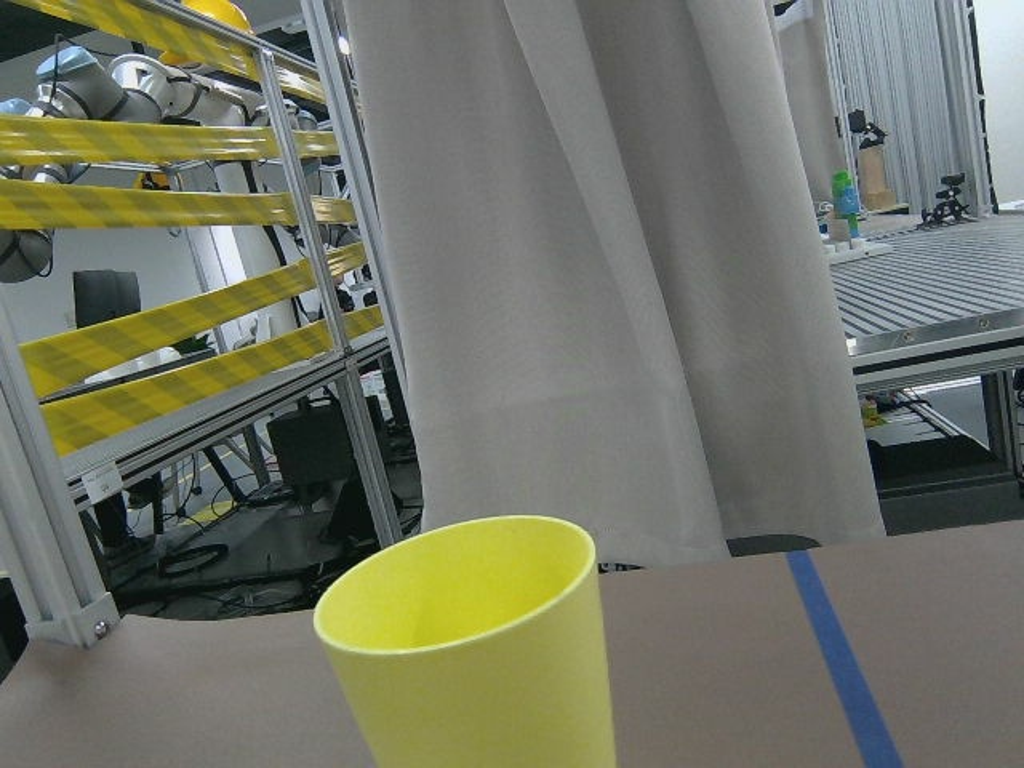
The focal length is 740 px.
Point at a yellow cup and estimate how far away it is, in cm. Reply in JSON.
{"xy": [496, 663], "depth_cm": 16.4}
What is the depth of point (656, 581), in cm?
36.5
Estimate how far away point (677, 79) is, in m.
0.83
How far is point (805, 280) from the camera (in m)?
0.77
